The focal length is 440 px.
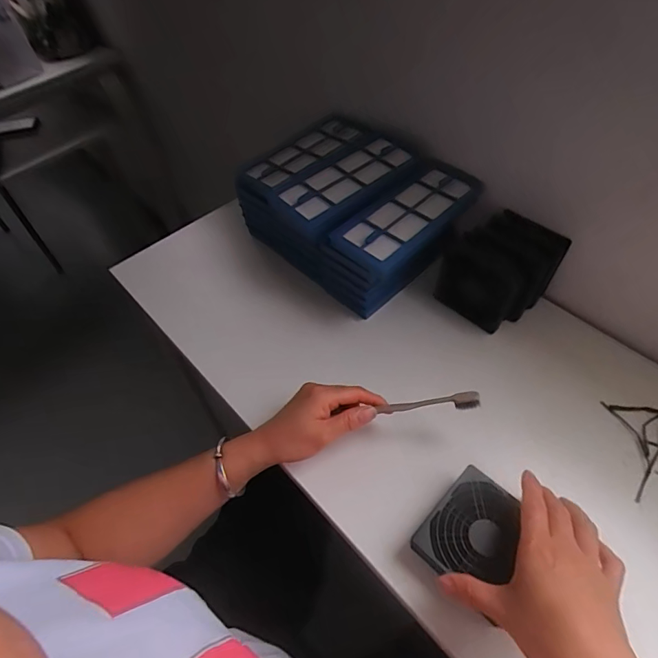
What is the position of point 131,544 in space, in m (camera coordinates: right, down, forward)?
(-0.193, 0.211, 0.433)

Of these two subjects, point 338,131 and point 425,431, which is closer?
point 425,431

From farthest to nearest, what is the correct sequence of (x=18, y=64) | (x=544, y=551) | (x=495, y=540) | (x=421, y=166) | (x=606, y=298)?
(x=18, y=64) → (x=421, y=166) → (x=606, y=298) → (x=495, y=540) → (x=544, y=551)

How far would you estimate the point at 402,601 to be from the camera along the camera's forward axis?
400 millimetres

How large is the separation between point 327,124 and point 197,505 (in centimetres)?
54.2

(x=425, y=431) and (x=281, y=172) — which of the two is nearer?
(x=425, y=431)

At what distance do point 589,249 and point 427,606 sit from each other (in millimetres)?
418

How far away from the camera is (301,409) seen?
43.6 cm

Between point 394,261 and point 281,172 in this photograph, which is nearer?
point 394,261

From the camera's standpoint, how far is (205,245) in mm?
692

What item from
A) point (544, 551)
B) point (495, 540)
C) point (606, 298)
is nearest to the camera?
point (544, 551)

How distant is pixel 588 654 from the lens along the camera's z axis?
0.266 metres

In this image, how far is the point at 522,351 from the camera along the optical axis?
55.2cm

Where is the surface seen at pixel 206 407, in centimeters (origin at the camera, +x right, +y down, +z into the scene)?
(-21.9, 14.1, 79.0)

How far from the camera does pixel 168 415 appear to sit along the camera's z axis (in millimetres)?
795

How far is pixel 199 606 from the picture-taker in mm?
342

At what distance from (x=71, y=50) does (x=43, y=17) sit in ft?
0.333

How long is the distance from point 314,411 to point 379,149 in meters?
0.364

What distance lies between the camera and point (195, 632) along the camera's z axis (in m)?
0.311

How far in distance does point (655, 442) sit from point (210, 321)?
1.976 ft

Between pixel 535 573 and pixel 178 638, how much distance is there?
25.1 cm

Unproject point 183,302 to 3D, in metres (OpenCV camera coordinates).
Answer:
(-0.230, -0.042, 0.697)

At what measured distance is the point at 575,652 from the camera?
27.0cm
